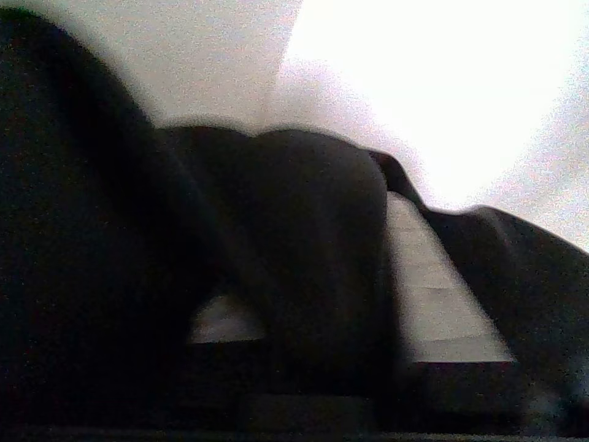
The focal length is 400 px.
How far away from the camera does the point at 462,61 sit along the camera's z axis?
1.100 feet

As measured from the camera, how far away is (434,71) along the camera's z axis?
34.3 cm

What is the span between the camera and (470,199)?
0.408 m

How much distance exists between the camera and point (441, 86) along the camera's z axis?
1.146 ft
